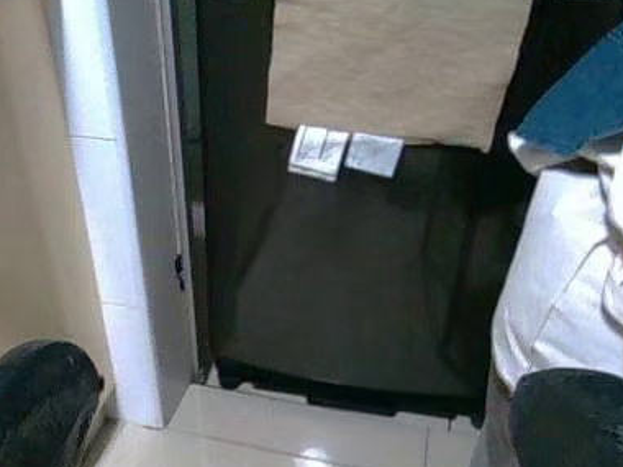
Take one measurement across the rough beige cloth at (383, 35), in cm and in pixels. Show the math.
Real span ≈ 29.3 cm
Edge pixels: (274, 29), (518, 44)
Apparent span = √((518 − 274)² + (44 − 29)²) = 244 px
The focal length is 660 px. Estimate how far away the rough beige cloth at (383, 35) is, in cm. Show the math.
Depth = focal length × real span ÷ apparent span = 660 × 29.3 ÷ 244 = 79.3 cm
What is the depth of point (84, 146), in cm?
86.6
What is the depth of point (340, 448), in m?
1.128
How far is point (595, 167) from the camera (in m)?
0.523
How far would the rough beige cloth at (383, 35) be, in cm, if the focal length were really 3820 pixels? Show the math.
Depth = focal length × real span ÷ apparent span = 3820 × 29.3 ÷ 244 = 458.7 cm
